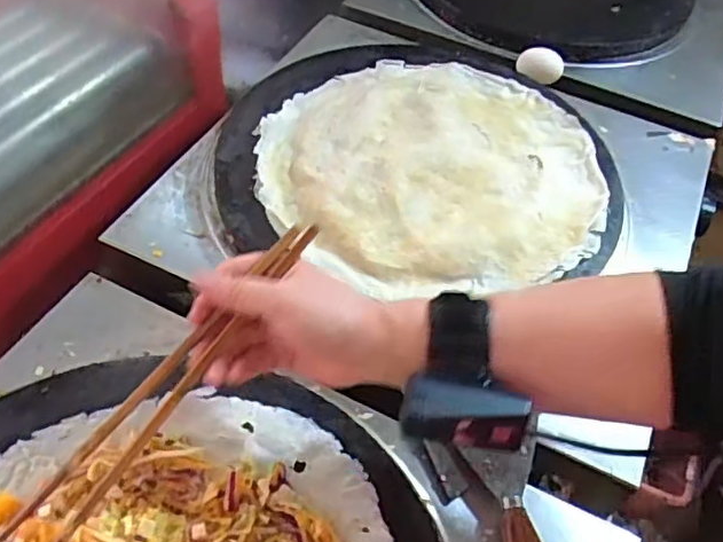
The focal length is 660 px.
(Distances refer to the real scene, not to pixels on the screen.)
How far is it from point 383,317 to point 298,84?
1.270ft

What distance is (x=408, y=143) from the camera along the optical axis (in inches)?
24.86

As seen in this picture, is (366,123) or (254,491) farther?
(366,123)

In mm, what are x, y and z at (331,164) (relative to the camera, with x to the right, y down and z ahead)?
(-28, -99, 615)

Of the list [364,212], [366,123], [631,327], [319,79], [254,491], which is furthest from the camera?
[319,79]

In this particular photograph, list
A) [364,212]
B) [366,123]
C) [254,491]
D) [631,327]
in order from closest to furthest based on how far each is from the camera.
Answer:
[631,327], [254,491], [364,212], [366,123]

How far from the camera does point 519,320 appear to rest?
397 mm

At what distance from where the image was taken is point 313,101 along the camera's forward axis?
68.6 cm

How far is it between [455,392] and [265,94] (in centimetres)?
42.9

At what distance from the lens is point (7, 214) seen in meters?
0.61

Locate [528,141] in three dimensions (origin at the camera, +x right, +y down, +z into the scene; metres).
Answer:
(0.167, -0.129, 0.658)

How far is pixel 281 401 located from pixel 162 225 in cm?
21.0

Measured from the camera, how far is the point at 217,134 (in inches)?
26.09

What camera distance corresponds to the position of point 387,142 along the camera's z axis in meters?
0.64

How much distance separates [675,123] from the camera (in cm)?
75.6

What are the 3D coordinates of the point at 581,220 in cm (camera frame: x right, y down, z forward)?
(19.6, -4.5, 58.9)

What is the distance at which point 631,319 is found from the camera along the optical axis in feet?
1.25

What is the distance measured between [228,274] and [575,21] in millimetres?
642

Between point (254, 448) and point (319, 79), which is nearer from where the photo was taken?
point (254, 448)

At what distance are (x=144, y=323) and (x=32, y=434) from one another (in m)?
0.12

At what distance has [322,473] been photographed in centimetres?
46.0

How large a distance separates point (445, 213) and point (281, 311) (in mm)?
234
